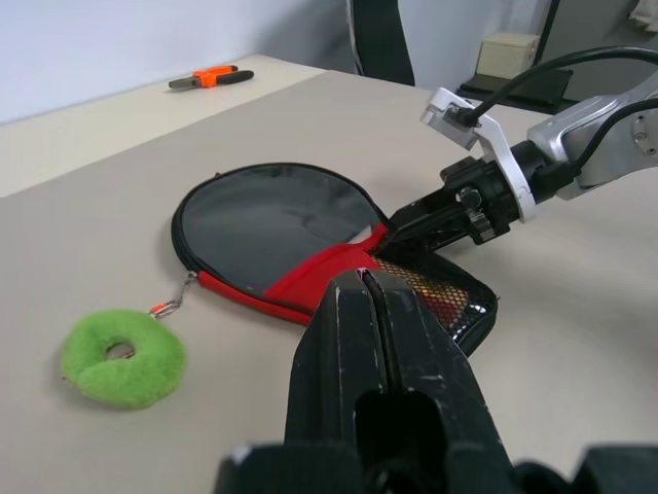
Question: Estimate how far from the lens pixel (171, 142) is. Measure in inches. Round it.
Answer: Looks like 20in.

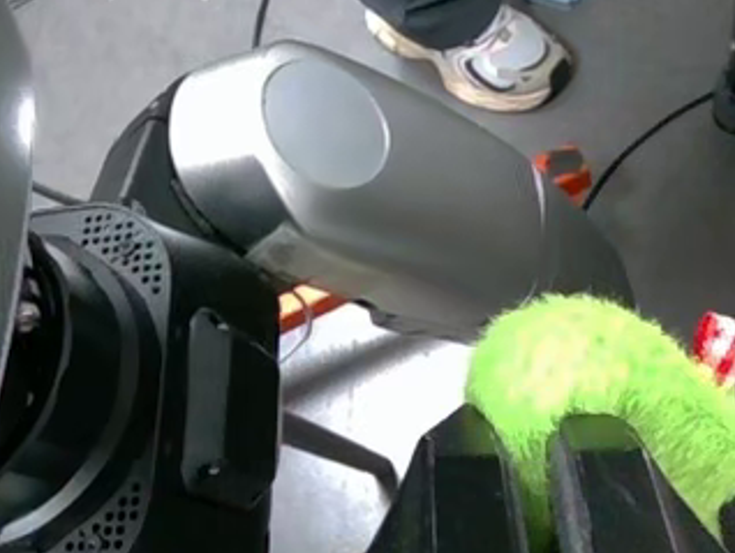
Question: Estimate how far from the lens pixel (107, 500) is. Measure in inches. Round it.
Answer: Looks like 11in.

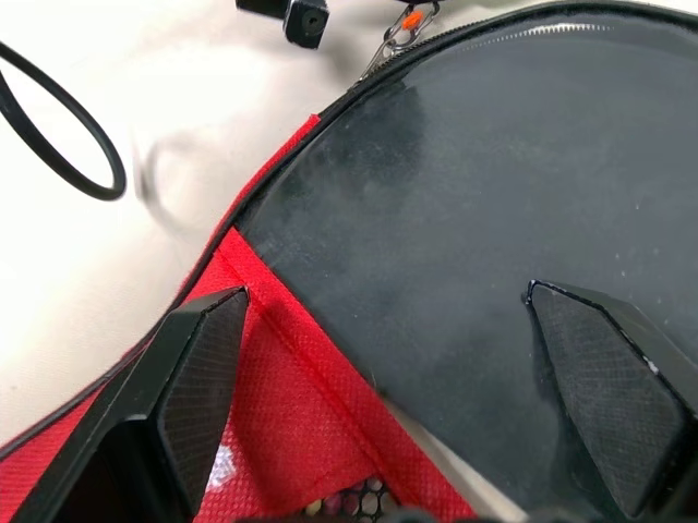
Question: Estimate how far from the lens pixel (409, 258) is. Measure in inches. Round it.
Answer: Looks like 5in.

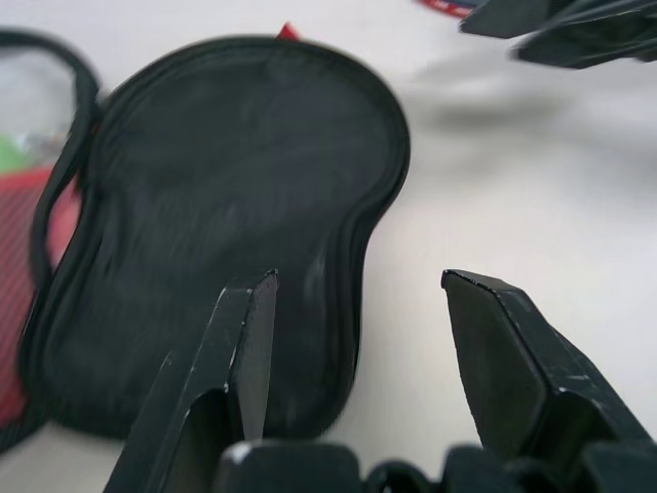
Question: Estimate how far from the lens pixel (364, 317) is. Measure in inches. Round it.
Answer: Looks like 7in.

